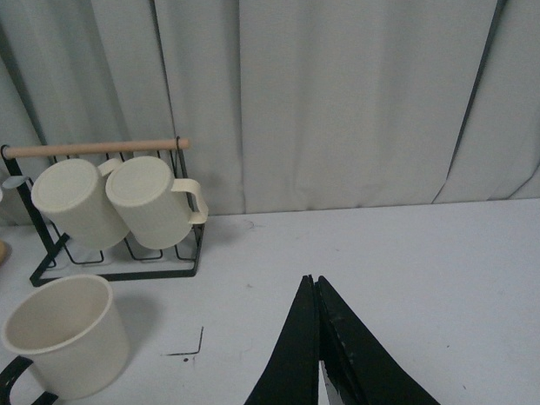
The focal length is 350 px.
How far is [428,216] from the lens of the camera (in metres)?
0.581

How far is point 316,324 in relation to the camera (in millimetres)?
77

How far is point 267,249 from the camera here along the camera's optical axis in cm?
52.2

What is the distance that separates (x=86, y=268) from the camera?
1.607 ft

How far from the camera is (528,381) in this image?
337 millimetres

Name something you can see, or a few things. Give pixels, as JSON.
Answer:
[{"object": "cup", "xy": [67, 335]}]

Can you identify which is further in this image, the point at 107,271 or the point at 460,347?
the point at 107,271

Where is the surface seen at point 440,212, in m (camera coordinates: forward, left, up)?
(0.590, -0.292, -0.017)

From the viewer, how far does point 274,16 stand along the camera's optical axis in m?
0.401

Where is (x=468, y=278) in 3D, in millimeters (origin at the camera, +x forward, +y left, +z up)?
(459, -266, -102)

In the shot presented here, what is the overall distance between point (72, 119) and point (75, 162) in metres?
0.114

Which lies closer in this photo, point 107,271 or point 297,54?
point 297,54

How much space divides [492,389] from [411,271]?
0.168m

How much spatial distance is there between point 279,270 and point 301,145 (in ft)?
0.607

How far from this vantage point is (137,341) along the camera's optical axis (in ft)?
1.281

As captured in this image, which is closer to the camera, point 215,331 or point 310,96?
point 215,331

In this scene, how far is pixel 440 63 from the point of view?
44.6cm

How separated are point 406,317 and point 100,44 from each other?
50.2 cm
